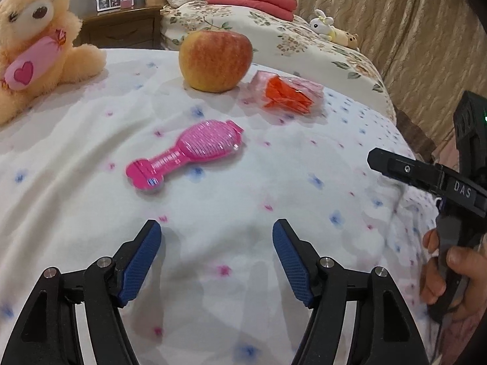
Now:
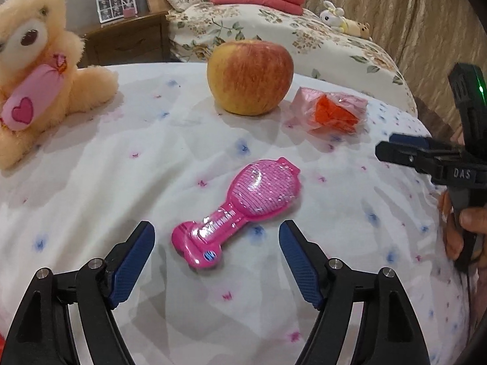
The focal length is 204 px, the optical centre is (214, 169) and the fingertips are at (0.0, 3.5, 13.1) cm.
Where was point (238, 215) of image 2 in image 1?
[182, 156]
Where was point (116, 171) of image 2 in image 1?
[92, 124]
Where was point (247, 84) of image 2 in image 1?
[207, 63]
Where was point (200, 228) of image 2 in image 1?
[150, 163]
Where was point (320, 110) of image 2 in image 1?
[272, 88]
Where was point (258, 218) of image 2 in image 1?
[199, 160]
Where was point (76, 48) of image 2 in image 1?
[75, 27]
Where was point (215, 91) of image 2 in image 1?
[183, 70]
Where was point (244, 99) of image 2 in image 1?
[205, 75]
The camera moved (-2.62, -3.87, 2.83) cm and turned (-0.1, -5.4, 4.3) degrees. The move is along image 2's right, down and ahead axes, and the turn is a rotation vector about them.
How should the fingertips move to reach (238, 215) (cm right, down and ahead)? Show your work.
Match in image 1: (182, 156)
Lens distortion: small
Without the rotation = (182, 156) rotated by (0.1, 5.4, -4.3) degrees = (201, 157)
Disparity in y = 157 - 215 = -58 px
Pixels from centre = 157 - 169 = -12 px
Depth = (focal length · move down - pixels from centre · move ahead) / disparity = (204 · (-3.87) - (-12) · 2.83) / (-58) = (-789.48 - (-33.96)) / (-58) = -755.52 / (-58) = 13.0 cm
Right of the camera = (x - centre x) · depth / focal length = (238 - 214) · 13.0 / 204 = 1.5 cm
Down from the camera = (y - centre y) · depth / focal length = (215 - 169) · 13.0 / 204 = 2.9 cm
From the fingertips = (right, down, depth) - fingertips = (1.5, 2.9, 13.0) - (0.0, 3.5, 13.1) = (1.5, -0.6, -0.1) cm
Would the fingertips close on that exact spot? yes
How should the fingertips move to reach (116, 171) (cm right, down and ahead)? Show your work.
Match in image 1: (92, 124)
Lens distortion: too large to triangulate
Estimated depth ≈ 15.6 cm
Right of the camera ≈ -8.1 cm
Down from the camera ≈ 0.1 cm
From the fingertips = (right, down, depth) - fingertips = (-8.1, 0.1, 15.6) - (0.0, 3.5, 13.1) = (-8.1, -3.4, 2.5) cm
Would the fingertips close on that exact spot? no
